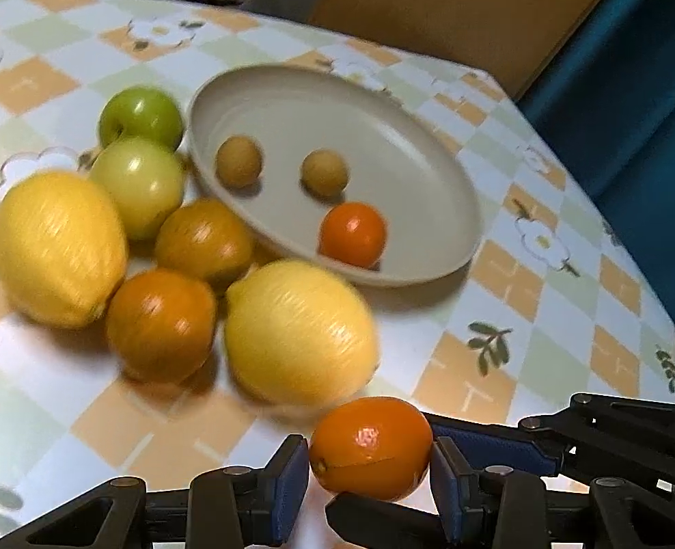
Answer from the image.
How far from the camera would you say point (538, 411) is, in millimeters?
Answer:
approx. 280mm
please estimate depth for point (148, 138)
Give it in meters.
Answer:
approx. 0.240m
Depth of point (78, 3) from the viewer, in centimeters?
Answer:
approx. 35.9cm
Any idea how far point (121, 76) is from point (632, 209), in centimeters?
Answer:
approx. 59.6cm
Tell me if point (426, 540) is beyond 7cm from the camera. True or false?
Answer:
true
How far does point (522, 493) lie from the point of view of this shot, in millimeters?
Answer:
approx. 90mm
